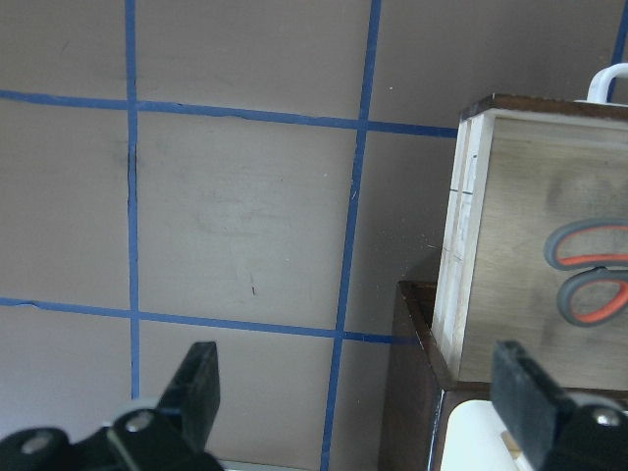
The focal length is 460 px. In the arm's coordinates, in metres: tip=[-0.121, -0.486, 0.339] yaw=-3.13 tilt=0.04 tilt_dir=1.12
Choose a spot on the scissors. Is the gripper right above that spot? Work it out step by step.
Scissors: pixel (599, 275)
Spot straight below the gripper: (345, 194)
Gap right in the picture: about 0.205 m
Gap up in the picture: about -0.049 m
Picture right, in the arm's axes = (cos(yaw), sin(yaw)) = (cos(-3.13), sin(-3.13)) = (-1.000, -0.012)
Picture up, in the arm's axes = (-sin(yaw), cos(yaw)) = (0.012, -1.000)
Move = gap right * picture right + gap up * picture up = 0.205 * (-1.000, -0.012) + (-0.049) * (0.012, -1.000) = (-0.206, 0.047) m
New position = tip + move = (-0.121, -0.486) + (-0.206, 0.047) = (-0.327, -0.439) m
Distance to move = sqrt((-0.206)^2 + 0.047^2) = 0.211 m
Lined up (within 0.02 m)? 0.211 >= 0.02, so no
